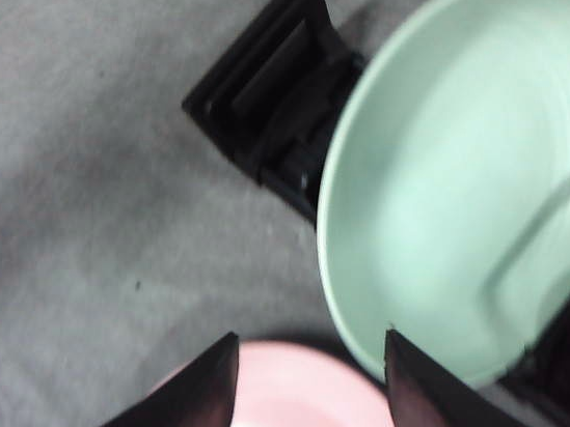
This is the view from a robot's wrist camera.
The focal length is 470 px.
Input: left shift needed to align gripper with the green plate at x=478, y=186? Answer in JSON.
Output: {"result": false}
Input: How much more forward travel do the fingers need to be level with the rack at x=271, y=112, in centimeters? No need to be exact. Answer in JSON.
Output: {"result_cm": 23}
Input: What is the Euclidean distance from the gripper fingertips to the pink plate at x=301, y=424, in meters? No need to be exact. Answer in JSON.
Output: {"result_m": 0.20}
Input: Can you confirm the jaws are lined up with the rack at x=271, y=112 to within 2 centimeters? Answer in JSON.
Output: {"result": false}
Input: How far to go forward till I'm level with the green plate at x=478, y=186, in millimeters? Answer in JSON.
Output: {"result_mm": 144}
